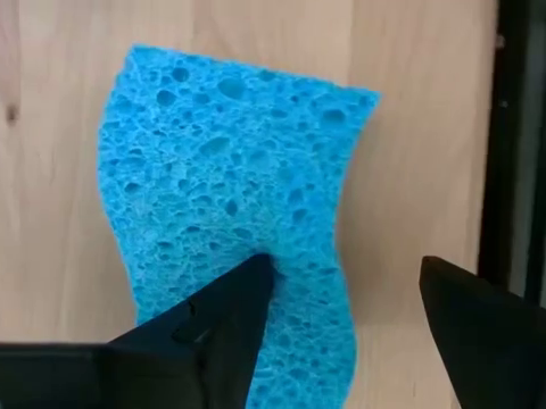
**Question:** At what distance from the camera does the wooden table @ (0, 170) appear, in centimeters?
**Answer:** About 10.3 cm.

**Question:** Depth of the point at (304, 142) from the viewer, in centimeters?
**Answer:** About 9.3 cm.

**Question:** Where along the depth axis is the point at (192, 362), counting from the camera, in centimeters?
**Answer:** About 6.1 cm.

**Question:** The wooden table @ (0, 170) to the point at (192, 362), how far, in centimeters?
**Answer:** About 8.1 cm.

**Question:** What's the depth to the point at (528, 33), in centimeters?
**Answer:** About 10.1 cm.

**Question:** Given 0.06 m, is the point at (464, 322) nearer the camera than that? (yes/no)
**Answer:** No.

